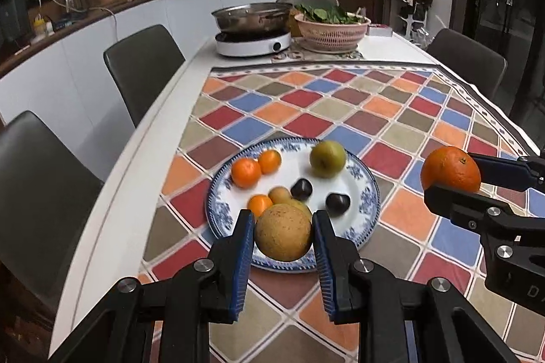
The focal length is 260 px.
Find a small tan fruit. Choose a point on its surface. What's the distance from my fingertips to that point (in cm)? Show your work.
Where the fingertips would meet: at (282, 219), depth: about 13.1 cm
Small tan fruit: at (282, 235), depth: about 10.7 cm
Ahead = object depth - fingertip depth = 10.7 - 13.1 = -2.4 cm
Right of the fingertips: about 0.0 cm
Down from the fingertips: about 0.1 cm
Distance = sqrt(ahead^2 + right^2 + down^2) = sqrt((-2.4)^2 + 0.0^2 + 0.1^2) = 2.4 cm
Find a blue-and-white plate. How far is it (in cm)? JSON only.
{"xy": [226, 199], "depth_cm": 31.8}
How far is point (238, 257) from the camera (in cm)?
8.5
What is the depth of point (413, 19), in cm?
174.5
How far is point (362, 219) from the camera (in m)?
0.282
